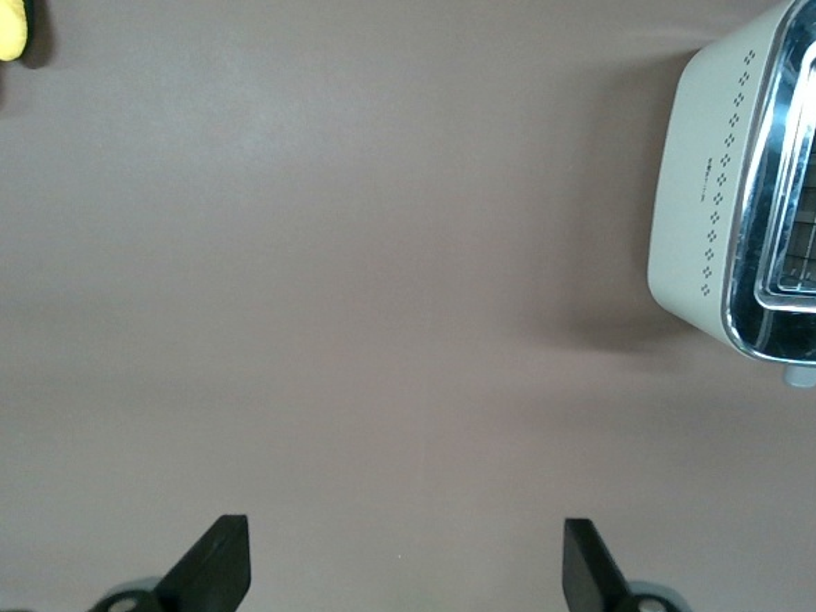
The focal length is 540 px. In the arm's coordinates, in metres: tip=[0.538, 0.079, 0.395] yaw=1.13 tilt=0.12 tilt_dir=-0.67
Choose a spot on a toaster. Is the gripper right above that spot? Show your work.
Toaster: pixel (768, 243)
Going straight down, the gripper lands at: (442, 303)
Offset right in the picture: about 0.222 m
Offset up in the picture: about 0.071 m
Picture right, in the arm's axes = (cos(yaw), sin(yaw)) = (cos(1.13), sin(1.13)) = (0.427, 0.904)
Picture up, in the arm's axes = (-sin(yaw), cos(yaw)) = (-0.904, 0.427)
Move = offset right * picture right + offset up * picture up = 0.222 * (0.427, 0.904) + 0.071 * (-0.904, 0.427) = (0.031, 0.231) m
Goal = tip + move = (0.538, 0.079) + (0.031, 0.231) = (0.569, 0.310) m
Length of the move = sqrt(0.031^2 + 0.231^2) = 0.233 m
Lined up (within 0.02 m)? 0.233 >= 0.02, so no
